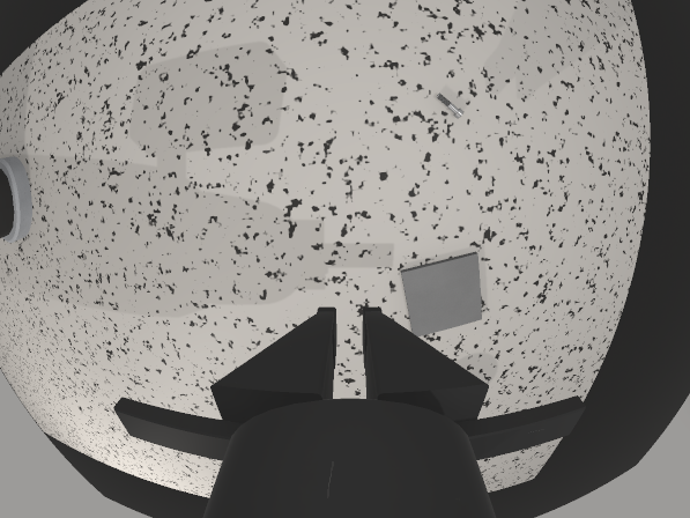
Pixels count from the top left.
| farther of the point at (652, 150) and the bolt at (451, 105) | The point at (652, 150) |
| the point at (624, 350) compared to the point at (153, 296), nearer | The point at (153, 296) |
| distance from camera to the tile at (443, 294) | 7.6in |
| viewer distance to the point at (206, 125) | 6.2in |
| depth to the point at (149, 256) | 7.5in |
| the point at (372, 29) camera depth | 5.4in |
